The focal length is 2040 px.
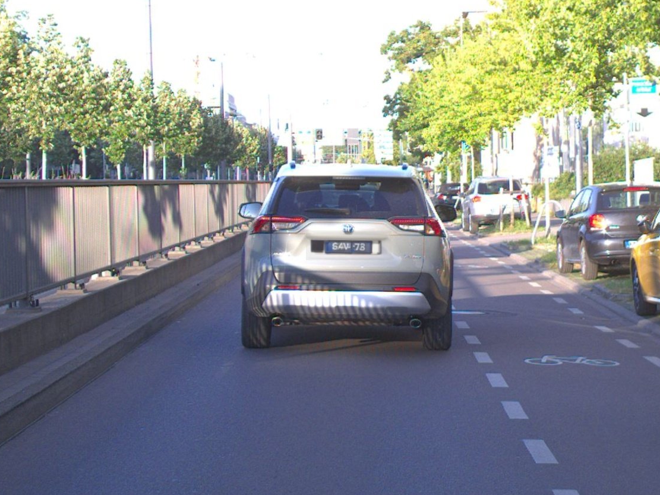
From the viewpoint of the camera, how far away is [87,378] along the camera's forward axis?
1418 centimetres

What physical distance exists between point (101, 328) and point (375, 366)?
248 centimetres

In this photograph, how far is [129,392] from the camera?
1446 centimetres

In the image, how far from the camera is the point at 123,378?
50.5 feet

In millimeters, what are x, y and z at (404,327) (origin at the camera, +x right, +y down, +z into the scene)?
(624, 660, 17046)

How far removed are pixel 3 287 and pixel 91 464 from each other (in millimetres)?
3599

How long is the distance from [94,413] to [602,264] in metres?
18.3

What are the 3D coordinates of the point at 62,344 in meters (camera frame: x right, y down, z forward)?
(-2.02, 0.73, 15.39)

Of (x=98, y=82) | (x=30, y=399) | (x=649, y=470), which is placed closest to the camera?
(x=649, y=470)

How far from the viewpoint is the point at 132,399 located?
13.9 metres

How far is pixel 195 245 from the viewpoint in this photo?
2788 centimetres

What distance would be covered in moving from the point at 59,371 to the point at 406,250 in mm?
3567

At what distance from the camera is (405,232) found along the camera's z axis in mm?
16734

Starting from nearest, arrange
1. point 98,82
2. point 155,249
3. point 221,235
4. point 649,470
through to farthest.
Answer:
point 649,470 < point 155,249 < point 221,235 < point 98,82

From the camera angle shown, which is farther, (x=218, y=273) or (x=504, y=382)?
(x=218, y=273)

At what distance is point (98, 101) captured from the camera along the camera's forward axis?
2776 inches

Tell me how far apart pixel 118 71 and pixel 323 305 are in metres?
54.6

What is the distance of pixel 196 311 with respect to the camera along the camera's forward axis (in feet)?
72.0

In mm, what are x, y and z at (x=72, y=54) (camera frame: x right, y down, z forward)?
(-7714, -5731, 61110)

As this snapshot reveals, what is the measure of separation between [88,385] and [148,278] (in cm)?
709

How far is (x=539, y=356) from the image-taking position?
17.8m

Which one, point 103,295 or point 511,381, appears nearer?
point 511,381
